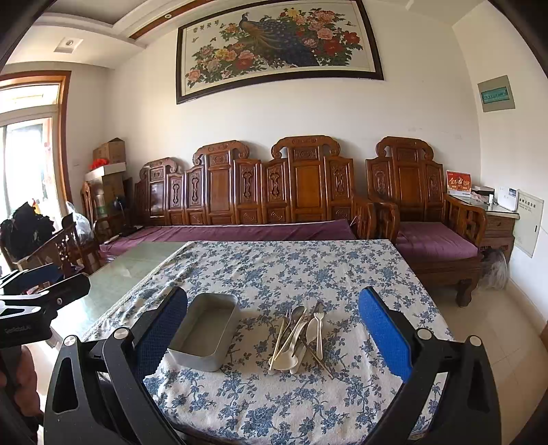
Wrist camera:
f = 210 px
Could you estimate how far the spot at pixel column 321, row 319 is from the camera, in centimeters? Its depth is about 45.1 cm.
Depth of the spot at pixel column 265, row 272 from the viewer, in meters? It's about 0.720 m away.
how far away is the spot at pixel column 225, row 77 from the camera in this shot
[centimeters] Somewhere near 141.5 cm.
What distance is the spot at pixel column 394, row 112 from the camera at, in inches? Depth: 49.8 in.
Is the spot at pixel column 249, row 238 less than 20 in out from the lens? no
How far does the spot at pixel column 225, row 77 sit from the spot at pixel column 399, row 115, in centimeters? Looks like 146.7 cm.
